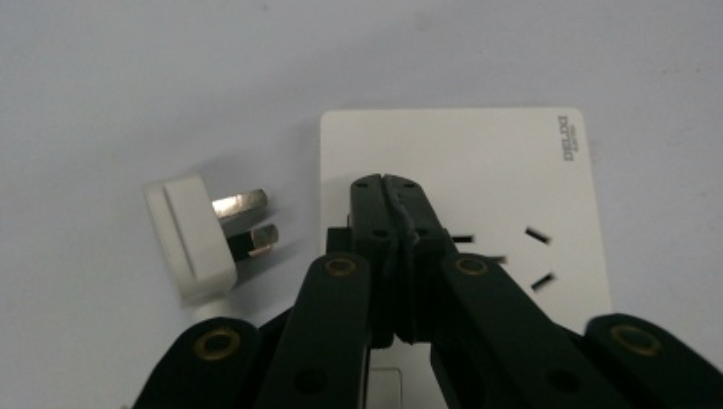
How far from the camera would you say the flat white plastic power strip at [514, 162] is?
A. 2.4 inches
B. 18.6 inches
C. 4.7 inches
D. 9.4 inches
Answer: C
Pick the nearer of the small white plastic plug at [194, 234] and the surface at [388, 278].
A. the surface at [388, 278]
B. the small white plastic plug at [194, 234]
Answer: A
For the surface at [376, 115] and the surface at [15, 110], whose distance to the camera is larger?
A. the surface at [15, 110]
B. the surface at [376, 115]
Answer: A
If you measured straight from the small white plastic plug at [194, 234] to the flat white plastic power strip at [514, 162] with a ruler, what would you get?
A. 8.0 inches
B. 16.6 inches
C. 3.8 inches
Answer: C
